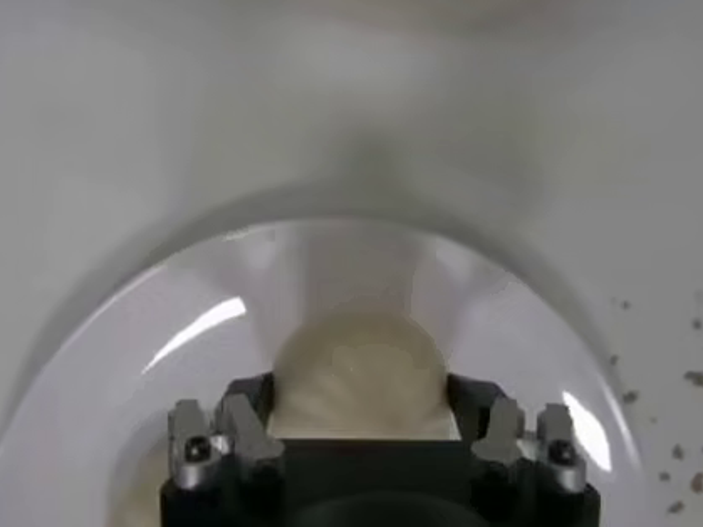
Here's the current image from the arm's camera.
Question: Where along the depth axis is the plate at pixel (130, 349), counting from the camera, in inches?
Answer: The camera is 9.9 inches from the plate at pixel (130, 349).

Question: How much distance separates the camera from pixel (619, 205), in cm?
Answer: Close to 30.3 centimeters.

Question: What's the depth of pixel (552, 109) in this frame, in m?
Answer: Its depth is about 0.301 meters.

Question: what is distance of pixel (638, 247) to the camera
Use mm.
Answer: About 303 millimeters from the camera.

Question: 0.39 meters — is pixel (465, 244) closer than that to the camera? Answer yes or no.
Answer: yes

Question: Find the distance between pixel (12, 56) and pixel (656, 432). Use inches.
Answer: They're about 15.3 inches apart.

